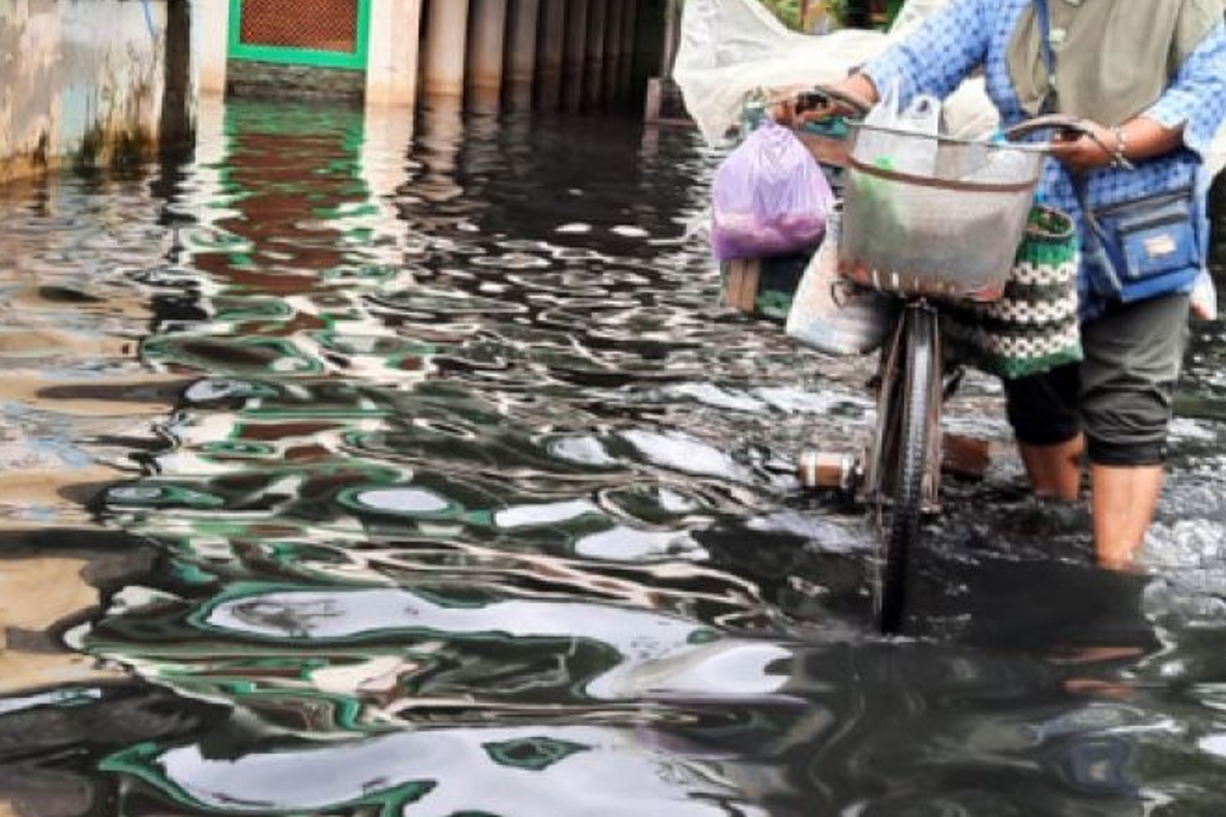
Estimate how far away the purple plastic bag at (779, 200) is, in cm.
502.0
